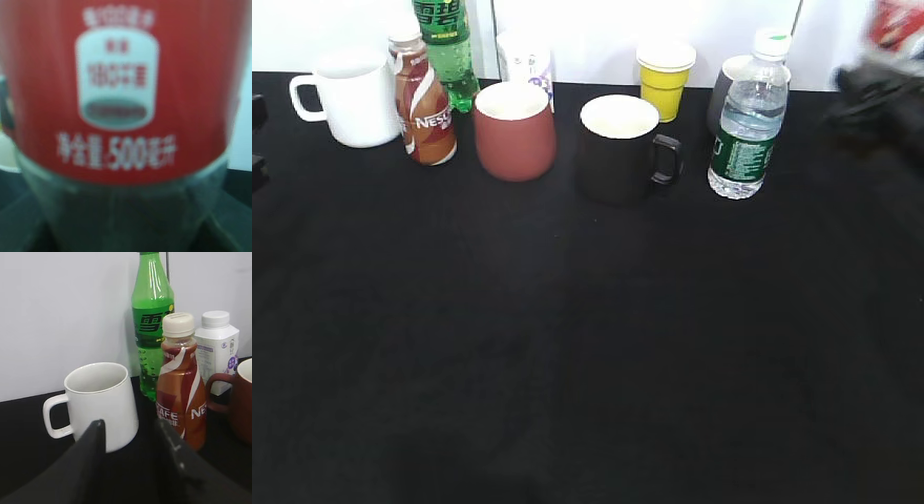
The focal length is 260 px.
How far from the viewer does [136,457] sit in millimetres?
298

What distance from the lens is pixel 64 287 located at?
1.283ft

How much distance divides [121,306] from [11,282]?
0.555ft

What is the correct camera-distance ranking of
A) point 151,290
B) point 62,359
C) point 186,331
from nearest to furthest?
point 186,331 < point 151,290 < point 62,359

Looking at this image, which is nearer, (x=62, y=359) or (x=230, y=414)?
(x=230, y=414)

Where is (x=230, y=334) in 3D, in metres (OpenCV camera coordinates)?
(0.150, -0.063, 0.373)

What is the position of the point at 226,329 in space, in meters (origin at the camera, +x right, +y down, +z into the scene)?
(0.145, -0.070, 0.374)

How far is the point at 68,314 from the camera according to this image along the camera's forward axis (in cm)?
41.0

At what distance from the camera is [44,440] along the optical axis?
0.341m

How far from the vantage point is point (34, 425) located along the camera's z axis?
374 mm

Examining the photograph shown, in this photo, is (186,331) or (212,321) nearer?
(186,331)

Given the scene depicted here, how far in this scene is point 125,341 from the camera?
448 mm

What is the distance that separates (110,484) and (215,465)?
0.111 meters

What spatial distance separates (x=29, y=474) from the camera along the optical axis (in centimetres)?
29.4

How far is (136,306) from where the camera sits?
345 mm

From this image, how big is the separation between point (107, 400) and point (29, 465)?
0.126 metres

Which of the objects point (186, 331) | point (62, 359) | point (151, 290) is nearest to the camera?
point (186, 331)

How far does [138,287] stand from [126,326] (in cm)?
10.3

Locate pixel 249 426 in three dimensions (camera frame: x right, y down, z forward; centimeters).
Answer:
(13.4, 5.2, 28.6)

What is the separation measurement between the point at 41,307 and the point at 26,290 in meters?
0.032

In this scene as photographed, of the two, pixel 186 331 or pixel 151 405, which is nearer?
pixel 186 331

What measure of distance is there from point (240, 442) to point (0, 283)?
385mm

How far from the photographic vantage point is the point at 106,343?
0.443 meters
